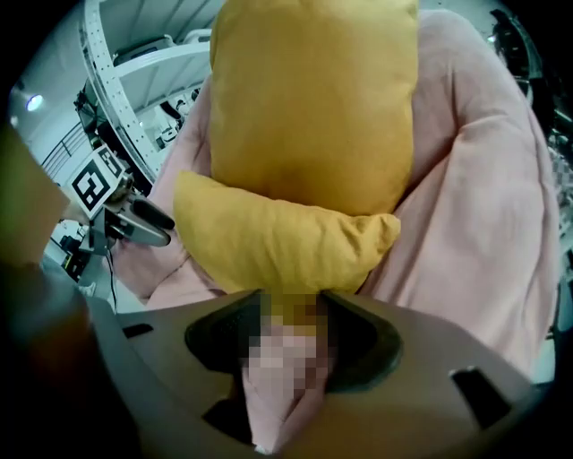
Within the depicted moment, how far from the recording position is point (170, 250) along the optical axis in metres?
0.253

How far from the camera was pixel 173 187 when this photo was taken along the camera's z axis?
253 millimetres

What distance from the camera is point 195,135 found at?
0.261 m

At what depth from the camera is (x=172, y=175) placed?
0.254 m

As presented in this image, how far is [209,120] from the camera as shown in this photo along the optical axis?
0.255 m

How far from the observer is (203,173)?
0.939ft

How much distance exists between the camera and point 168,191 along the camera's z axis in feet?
0.818

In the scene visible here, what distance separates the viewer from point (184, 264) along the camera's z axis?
0.922 feet
